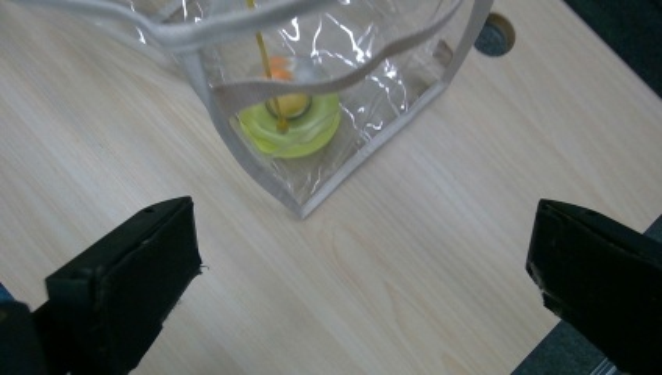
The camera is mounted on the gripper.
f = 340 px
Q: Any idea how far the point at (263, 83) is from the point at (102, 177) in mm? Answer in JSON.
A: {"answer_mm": 237}
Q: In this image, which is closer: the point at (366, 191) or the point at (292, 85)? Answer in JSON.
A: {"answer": "point at (292, 85)"}
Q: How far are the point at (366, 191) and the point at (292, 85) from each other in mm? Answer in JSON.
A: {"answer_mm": 168}
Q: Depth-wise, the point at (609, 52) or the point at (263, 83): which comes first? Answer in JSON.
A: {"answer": "point at (263, 83)"}
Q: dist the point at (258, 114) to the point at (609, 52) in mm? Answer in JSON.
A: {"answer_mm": 373}
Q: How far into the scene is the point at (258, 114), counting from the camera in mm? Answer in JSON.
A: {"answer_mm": 275}
